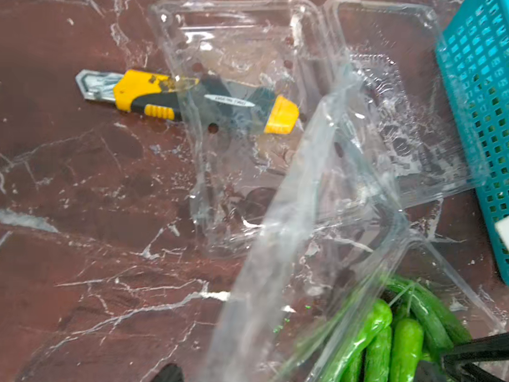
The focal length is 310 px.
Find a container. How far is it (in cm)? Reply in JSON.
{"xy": [385, 37], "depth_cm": 35.9}
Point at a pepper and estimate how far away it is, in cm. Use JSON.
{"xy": [379, 320], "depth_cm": 23.7}
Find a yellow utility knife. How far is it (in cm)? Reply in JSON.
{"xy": [236, 105], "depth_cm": 24.1}
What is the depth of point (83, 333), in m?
0.189
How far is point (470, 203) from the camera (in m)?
0.353
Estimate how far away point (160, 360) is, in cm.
20.1
